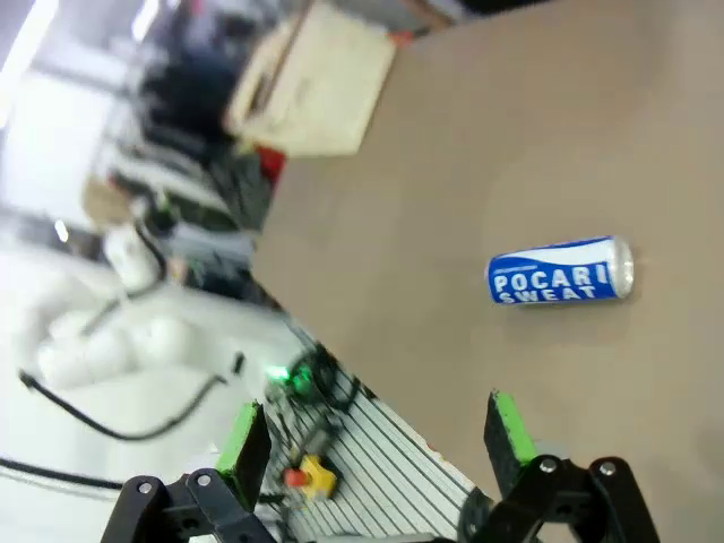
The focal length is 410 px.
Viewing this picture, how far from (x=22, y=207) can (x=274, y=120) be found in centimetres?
214.3

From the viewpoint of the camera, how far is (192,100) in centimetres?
168.8

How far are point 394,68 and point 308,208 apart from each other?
35.3 centimetres

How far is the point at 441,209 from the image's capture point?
0.543 m

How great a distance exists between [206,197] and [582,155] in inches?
70.13

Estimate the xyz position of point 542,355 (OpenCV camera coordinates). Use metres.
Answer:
(0.174, 0.075, 0.372)

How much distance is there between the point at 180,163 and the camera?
5.818ft

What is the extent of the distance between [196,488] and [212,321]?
1936 mm

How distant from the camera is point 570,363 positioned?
0.345 m

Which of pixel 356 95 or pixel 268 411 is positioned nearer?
pixel 356 95

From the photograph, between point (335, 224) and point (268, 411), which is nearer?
point (335, 224)

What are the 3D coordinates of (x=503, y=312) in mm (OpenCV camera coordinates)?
(150, 36, 422)

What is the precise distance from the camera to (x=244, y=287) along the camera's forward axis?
2.827 m

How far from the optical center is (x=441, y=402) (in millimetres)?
458

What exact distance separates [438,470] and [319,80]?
698 millimetres

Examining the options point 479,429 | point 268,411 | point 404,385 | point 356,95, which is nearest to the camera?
point 479,429

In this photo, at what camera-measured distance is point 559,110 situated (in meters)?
0.413

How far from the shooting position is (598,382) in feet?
1.036

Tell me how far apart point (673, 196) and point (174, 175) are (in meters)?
1.920

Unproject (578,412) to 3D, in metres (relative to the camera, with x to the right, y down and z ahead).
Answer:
(0.193, 0.120, 0.324)

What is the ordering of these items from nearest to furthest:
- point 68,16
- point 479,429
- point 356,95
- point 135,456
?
point 479,429
point 356,95
point 135,456
point 68,16

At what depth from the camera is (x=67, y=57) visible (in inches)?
65.03

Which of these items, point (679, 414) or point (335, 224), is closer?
point (679, 414)
